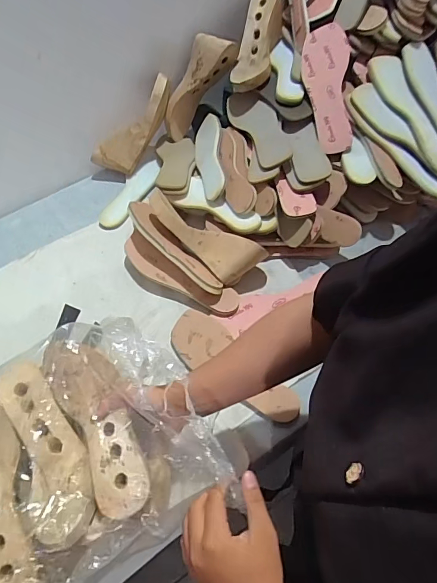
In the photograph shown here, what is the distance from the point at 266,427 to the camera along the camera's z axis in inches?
23.31

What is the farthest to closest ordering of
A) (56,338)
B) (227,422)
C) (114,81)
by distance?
(114,81) → (227,422) → (56,338)

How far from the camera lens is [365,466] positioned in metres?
0.26

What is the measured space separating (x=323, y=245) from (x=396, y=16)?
394mm

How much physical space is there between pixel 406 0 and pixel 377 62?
0.09 m

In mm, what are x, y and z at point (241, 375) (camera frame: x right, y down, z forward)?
(26, 95, 467)

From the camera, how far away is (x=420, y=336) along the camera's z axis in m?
0.26

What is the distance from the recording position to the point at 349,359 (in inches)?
12.49

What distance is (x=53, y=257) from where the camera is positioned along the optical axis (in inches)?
30.78

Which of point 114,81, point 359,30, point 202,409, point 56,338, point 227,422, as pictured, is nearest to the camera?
point 202,409

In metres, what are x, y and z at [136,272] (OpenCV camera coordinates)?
(-0.148, -0.035, 0.751)

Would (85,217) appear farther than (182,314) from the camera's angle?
Yes

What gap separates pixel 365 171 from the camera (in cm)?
69.2

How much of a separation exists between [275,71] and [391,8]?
0.22 metres

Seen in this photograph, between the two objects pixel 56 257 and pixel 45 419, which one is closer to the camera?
pixel 45 419

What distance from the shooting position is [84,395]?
0.53 m

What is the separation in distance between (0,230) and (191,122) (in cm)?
47.1

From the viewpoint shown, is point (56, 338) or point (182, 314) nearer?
point (56, 338)

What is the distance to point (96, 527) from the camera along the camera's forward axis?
1.416ft

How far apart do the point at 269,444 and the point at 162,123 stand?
0.70 m

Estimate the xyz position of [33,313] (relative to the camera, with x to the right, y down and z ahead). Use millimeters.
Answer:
(-325, 38, 728)

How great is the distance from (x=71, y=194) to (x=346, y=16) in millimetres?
615

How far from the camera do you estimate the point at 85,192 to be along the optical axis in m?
0.87
